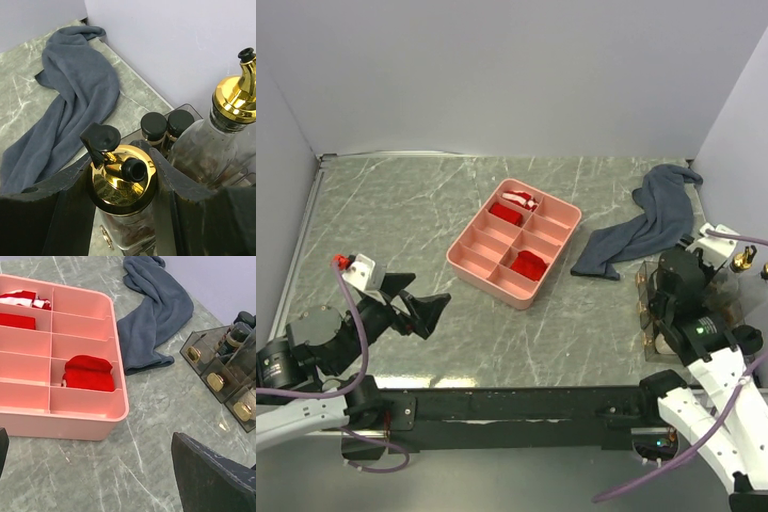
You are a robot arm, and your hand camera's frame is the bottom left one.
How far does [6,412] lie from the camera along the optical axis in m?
0.371

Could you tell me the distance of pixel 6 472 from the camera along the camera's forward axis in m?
0.401

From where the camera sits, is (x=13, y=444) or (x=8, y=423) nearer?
(x=8, y=423)

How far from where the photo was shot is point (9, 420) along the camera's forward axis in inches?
15.29

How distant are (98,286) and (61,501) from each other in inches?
21.91

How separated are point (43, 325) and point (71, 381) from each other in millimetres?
154

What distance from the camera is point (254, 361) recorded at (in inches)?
26.15

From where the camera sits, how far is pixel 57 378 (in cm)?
50.5

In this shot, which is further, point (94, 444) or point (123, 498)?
point (94, 444)

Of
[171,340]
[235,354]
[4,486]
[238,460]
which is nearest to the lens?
[4,486]

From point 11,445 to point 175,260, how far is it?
30.38 inches

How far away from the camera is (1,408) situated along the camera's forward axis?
0.455 m

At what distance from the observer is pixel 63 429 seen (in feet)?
1.415

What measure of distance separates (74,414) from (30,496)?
0.510 ft

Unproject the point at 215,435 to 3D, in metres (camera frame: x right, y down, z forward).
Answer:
(0.169, 0.101, 0.585)

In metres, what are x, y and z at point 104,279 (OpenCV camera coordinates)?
(-0.064, -0.278, 0.796)

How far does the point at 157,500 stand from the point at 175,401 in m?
0.213

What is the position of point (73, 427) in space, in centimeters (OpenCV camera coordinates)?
(-8.1, 6.4, 42.7)

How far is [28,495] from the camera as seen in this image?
0.393 m

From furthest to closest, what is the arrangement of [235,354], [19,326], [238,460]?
1. [235,354]
2. [238,460]
3. [19,326]

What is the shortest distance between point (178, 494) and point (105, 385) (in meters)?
0.214

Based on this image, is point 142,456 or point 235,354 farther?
point 235,354

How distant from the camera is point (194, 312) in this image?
84.0cm
